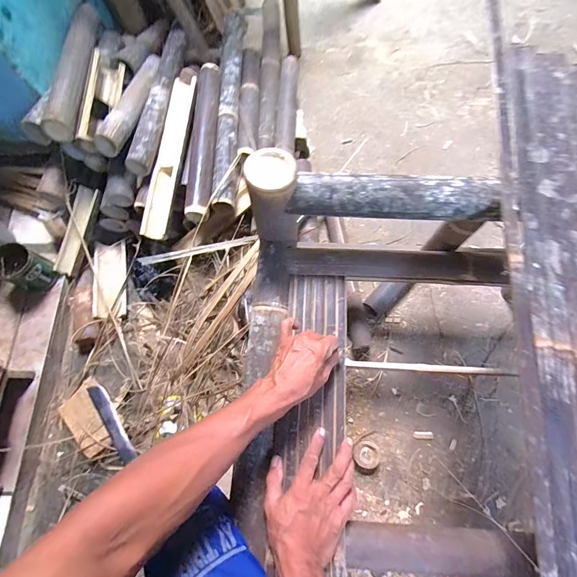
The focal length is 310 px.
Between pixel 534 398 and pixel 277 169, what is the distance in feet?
1.50

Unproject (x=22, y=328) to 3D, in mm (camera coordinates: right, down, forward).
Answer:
(-702, 105, 824)

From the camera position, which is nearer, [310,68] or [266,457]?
[266,457]

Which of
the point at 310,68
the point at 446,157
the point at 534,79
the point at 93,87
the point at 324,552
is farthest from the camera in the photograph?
the point at 310,68

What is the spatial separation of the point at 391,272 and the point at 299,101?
82.6 cm

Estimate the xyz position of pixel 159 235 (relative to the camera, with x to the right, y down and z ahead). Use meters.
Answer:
(-0.317, -0.129, 0.766)

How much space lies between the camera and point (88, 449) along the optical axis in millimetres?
752

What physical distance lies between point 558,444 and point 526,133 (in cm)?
42.6

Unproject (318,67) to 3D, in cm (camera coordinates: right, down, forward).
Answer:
(11.0, -80.3, 113.4)

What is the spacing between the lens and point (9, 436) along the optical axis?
0.71 m

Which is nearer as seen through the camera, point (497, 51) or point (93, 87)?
point (497, 51)

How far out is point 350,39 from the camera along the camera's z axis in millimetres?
1175

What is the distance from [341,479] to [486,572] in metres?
0.23

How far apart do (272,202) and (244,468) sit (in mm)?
404

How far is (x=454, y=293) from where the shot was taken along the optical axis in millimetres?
894

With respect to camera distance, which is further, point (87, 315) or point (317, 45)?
point (317, 45)

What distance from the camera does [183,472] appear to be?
333mm

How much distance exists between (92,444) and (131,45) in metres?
1.11

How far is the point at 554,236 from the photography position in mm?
432

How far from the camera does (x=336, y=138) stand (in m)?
1.06

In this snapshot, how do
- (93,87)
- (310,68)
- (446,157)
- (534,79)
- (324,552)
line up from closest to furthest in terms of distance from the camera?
(324,552), (534,79), (93,87), (446,157), (310,68)

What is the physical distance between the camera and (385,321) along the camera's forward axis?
876 millimetres

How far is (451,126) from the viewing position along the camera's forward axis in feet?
3.42
